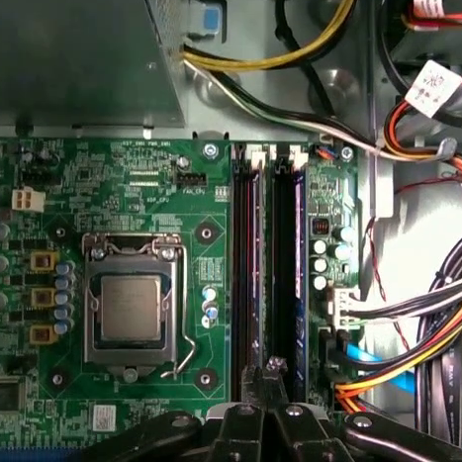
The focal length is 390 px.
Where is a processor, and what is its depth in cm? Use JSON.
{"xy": [132, 308], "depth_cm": 19.6}
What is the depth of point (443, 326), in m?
0.159
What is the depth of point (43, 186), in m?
0.202
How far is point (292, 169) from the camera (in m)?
0.193
